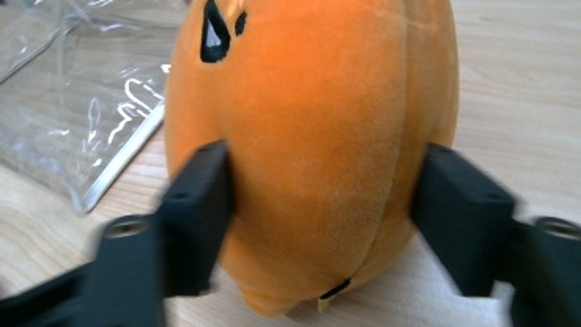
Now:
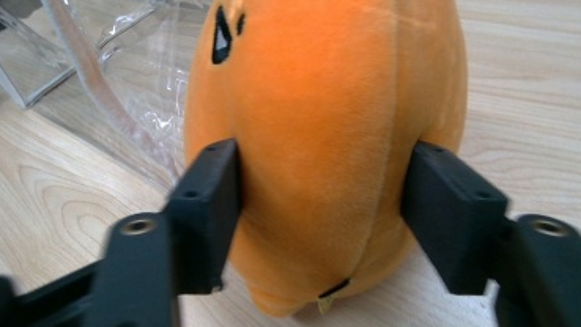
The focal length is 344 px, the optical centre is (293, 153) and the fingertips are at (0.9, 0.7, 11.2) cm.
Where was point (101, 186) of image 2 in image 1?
[6, 202]
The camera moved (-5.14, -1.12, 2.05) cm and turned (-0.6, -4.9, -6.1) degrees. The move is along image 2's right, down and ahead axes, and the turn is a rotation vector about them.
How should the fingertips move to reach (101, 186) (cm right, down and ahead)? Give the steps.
Same point in image 1: (6, 202)
Lens distortion: small
With the camera's turn undone = (6, 202) rotated by (0.6, 4.9, 6.1) degrees = (50, 168)
Disparity in x = 50 - 101 = -51 px
Pixels from centre = 50 - 293 = -243 px
Depth = (focal length · move right - pixels from centre · move ahead) / disparity = (344 · (-5.14) - (-243) · 2.05) / (-51) = (-1768.16 - (-498.15)) / (-51) = -1270.01 / (-51) = 24.9 cm
Right of the camera = (x - centre x) · depth / focal length = (101 - 293) · 24.9 / 344 = -13.9 cm
Down from the camera = (y - centre y) · depth / focal length = (186 - 153) · 24.9 / 344 = 2.4 cm
Offset = (right, down, depth) - fingertips = (-13.9, 2.4, 24.9) - (0.9, 0.7, 11.2) = (-14.8, 1.7, 13.7) cm
Is that point where the fingertips would close? no
